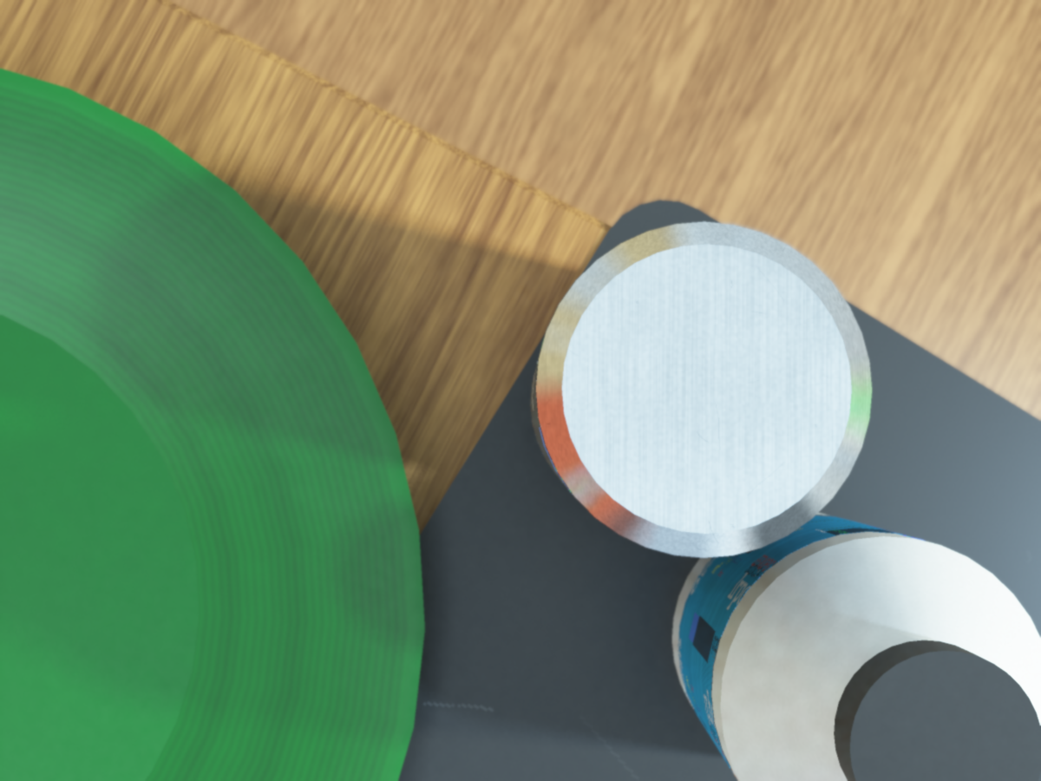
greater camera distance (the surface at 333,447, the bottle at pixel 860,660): surface at 333,447
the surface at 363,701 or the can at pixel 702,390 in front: can at pixel 702,390
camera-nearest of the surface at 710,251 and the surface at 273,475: surface at 710,251
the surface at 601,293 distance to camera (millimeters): 254
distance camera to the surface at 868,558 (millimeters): 289
